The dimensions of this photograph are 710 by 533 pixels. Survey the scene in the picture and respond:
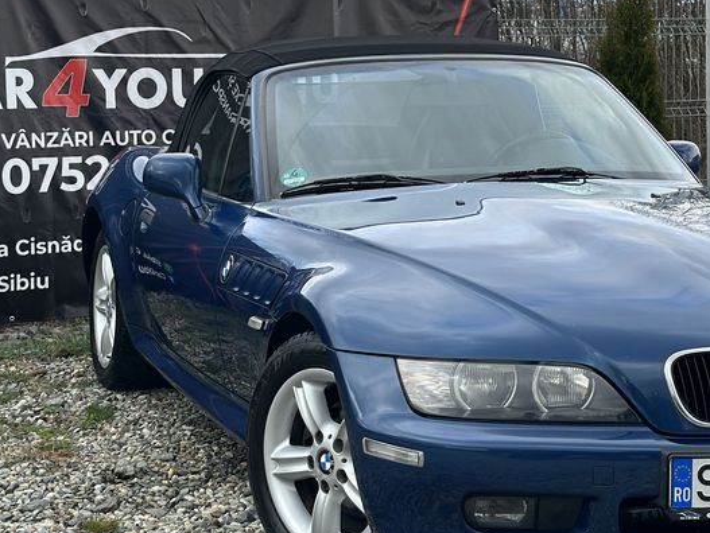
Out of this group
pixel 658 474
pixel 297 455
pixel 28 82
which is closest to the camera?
pixel 658 474

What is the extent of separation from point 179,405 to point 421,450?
290 cm

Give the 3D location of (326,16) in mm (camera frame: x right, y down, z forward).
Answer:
(-187, -1647, 8751)

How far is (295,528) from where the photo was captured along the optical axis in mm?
3734

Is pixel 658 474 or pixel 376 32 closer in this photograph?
pixel 658 474

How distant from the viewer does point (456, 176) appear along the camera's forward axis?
4.49 m

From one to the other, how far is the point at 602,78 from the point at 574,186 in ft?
3.36

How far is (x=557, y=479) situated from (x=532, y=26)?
730 cm

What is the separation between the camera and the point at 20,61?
7.89 meters

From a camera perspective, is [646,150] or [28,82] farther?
[28,82]

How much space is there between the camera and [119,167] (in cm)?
625

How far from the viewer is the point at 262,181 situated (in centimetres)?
452

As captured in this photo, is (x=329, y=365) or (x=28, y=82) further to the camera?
(x=28, y=82)

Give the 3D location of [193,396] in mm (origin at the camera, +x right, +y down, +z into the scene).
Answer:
(-575, 462, 4794)

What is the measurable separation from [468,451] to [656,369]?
483mm

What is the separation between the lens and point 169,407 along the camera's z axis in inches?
232

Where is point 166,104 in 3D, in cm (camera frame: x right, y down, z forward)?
(-117, -101, 830)

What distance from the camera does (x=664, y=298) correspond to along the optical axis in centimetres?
331

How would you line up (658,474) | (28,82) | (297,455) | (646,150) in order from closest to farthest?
(658,474), (297,455), (646,150), (28,82)

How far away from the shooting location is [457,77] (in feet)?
16.1

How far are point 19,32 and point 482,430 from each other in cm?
553

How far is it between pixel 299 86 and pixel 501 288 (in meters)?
1.71

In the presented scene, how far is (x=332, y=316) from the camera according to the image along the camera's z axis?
3.49m
